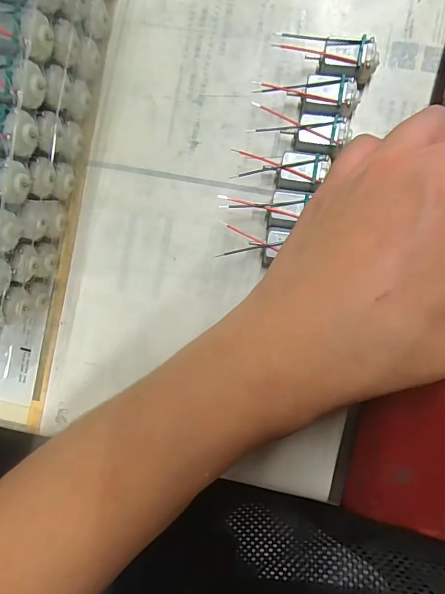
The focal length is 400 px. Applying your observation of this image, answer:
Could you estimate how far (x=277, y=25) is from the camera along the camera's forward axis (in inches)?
8.57

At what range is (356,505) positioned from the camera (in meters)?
0.191

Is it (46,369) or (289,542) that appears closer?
(46,369)

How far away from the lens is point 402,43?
211 mm

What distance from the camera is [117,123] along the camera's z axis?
0.226 meters

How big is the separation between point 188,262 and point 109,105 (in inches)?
3.94

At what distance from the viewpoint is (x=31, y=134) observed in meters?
0.183

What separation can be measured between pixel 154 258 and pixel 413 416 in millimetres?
155

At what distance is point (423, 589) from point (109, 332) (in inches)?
9.52

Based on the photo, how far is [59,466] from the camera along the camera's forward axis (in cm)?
18.2

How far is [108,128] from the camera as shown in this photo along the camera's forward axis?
0.744 ft

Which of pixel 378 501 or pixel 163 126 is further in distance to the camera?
pixel 163 126

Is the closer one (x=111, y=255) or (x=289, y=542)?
(x=111, y=255)

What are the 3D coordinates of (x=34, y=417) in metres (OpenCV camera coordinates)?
(-0.110, 0.070, 0.233)

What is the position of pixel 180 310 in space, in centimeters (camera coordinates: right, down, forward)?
(-2.3, 0.8, 22.4)

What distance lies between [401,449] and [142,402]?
0.407ft

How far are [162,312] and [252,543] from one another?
7.19 inches

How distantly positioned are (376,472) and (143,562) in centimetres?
18.6

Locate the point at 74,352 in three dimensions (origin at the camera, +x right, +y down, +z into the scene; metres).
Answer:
(-0.085, 0.032, 0.229)

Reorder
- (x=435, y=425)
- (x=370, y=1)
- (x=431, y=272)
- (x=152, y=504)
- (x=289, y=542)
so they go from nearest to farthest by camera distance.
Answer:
(x=431, y=272) < (x=152, y=504) < (x=435, y=425) < (x=370, y=1) < (x=289, y=542)

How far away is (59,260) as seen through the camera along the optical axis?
0.229 meters

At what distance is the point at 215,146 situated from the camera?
0.727 feet

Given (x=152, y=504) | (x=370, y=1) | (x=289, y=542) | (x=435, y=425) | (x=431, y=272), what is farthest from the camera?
(x=289, y=542)
